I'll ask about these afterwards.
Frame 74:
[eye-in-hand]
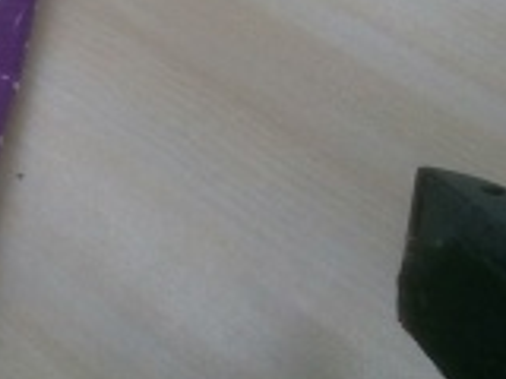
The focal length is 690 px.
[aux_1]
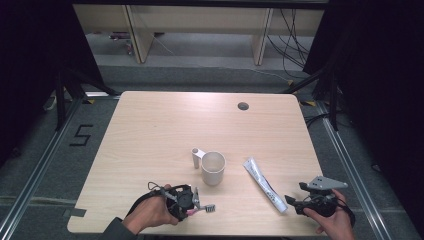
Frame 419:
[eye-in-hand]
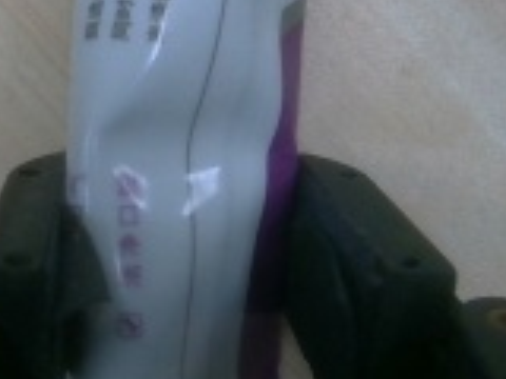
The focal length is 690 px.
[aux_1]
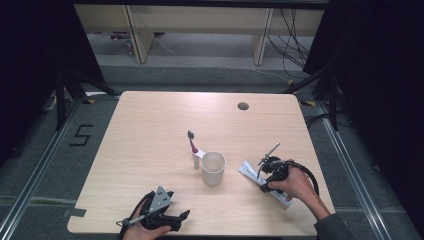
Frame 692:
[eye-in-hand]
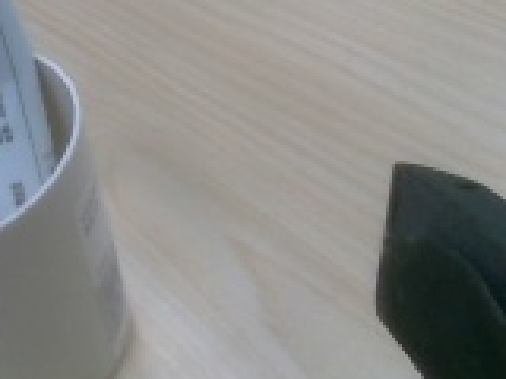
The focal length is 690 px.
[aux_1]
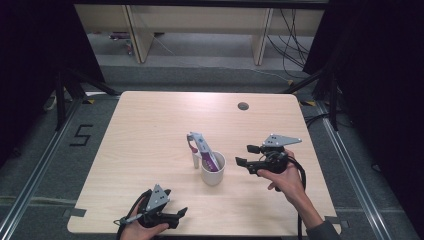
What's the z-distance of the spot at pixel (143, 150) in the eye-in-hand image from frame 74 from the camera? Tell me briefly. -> Its depth is about 0.149 m.
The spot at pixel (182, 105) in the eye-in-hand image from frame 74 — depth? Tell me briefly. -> Roughly 0.156 m from the viewpoint.
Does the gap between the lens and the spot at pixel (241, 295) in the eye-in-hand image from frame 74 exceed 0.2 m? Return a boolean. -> False
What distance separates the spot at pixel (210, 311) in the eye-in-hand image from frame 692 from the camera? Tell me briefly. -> Around 0.240 m.
